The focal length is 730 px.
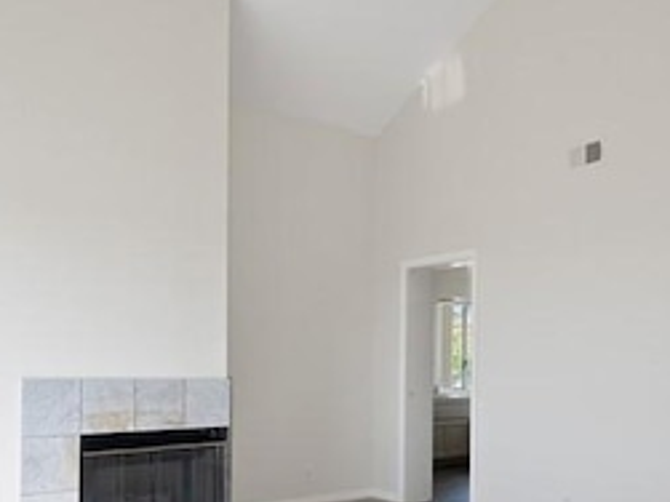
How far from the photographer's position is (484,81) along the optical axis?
240 inches

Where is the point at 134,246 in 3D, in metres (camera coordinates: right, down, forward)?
(-1.25, 0.01, 4.78)

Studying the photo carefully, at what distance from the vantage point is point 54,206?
14.7 feet

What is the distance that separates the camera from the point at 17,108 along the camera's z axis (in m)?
4.45

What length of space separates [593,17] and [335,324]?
3.20 m

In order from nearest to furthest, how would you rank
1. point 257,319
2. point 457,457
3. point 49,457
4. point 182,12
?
point 49,457 < point 182,12 < point 257,319 < point 457,457

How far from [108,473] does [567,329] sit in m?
3.25

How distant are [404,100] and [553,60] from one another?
5.40 feet

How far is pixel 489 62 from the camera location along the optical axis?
6065 millimetres

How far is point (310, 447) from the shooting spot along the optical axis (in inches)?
250

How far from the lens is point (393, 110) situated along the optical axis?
6951mm

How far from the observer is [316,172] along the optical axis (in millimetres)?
6755

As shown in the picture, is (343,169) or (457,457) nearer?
(343,169)

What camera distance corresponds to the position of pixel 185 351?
4.93 metres

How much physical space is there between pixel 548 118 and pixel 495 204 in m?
0.75

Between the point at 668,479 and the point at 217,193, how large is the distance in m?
3.52

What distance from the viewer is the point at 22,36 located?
4.54 m

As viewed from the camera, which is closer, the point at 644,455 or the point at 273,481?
the point at 644,455

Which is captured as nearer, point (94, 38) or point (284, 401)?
point (94, 38)

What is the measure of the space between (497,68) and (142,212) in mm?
2992

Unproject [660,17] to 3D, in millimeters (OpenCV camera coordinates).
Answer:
(2089, -1449, 4840)

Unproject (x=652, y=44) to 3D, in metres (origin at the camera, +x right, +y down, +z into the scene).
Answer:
(2.06, -1.30, 4.87)

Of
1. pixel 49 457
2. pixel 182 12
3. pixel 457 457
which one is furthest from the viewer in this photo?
pixel 457 457
